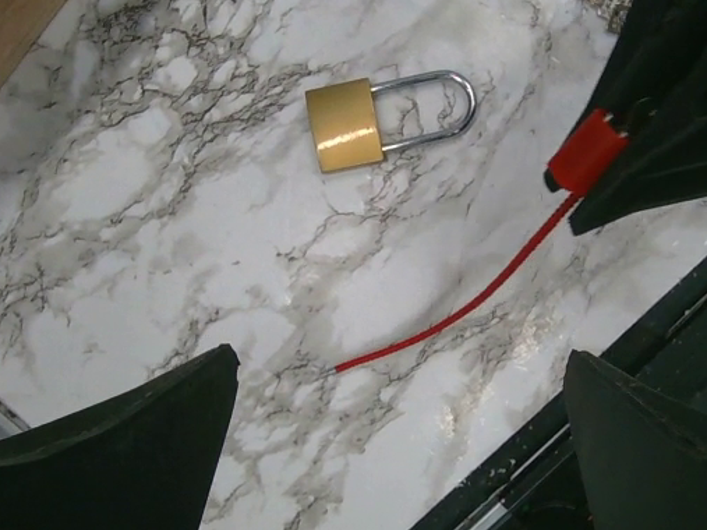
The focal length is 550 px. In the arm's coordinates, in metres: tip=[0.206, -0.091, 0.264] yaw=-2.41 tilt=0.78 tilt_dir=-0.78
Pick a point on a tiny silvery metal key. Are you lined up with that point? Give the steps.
Tiny silvery metal key: pixel (610, 3)
Going straight down, the gripper lands at: (436, 287)
Error right in the picture ≈ 0.117 m
Error up in the picture ≈ 0.193 m
Picture right, in the arm's axes = (cos(yaw), sin(yaw)) = (cos(-2.41), sin(-2.41)) = (-0.744, -0.668)
Picture up, in the arm's axes = (-sin(yaw), cos(yaw)) = (0.668, -0.744)
Move = error right × picture right + error up × picture up = 0.117 × (-0.744, -0.668) + 0.193 × (0.668, -0.744) = (0.042, -0.222) m
Goal = tip + move = (0.206, -0.091) + (0.042, -0.222) = (0.248, -0.313) m
Distance to move = √(0.042² + (-0.222)²) = 0.226 m
Lined up (within 0.02 m)? 0.226 ≥ 0.02, so no
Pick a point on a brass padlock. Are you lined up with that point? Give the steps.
Brass padlock: pixel (340, 109)
Going straight down, the gripper lands at: (436, 287)
Error right in the picture ≈ -0.065 m
Error up in the picture ≈ 0.123 m
Picture right, in the arm's axes = (cos(yaw), sin(yaw)) = (cos(-2.41), sin(-2.41)) = (-0.744, -0.668)
Picture up, in the arm's axes = (-sin(yaw), cos(yaw)) = (0.668, -0.744)
Move = error right × picture right + error up × picture up = -0.065 × (-0.744, -0.668) + 0.123 × (0.668, -0.744) = (0.131, -0.048) m
Goal = tip + move = (0.206, -0.091) + (0.131, -0.048) = (0.337, -0.139) m
Distance to move = √(0.131² + (-0.048)²) = 0.140 m
Lined up (within 0.02 m)? 0.140 ≥ 0.02, so no
